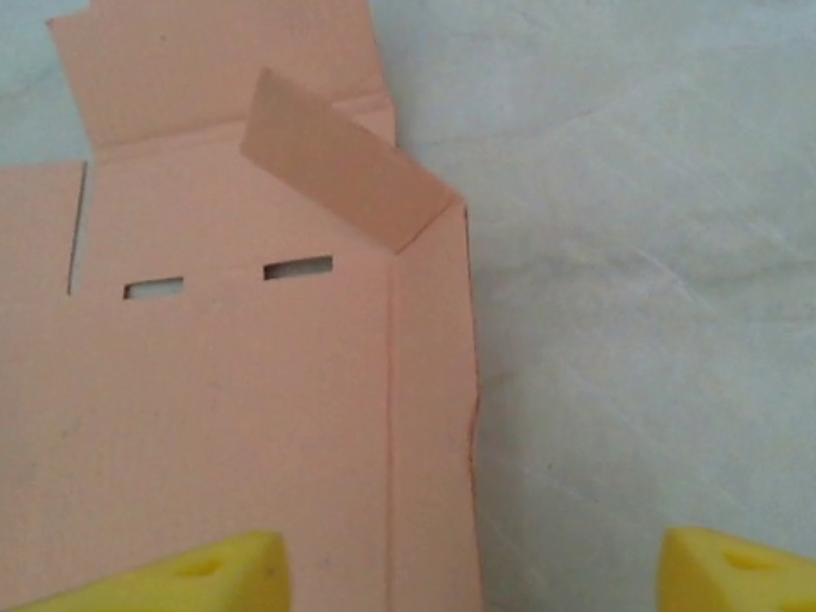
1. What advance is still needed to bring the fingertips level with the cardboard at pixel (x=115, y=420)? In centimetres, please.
8.1
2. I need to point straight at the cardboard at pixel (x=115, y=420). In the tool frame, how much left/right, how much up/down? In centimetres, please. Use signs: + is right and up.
(-9.5, -3.4)
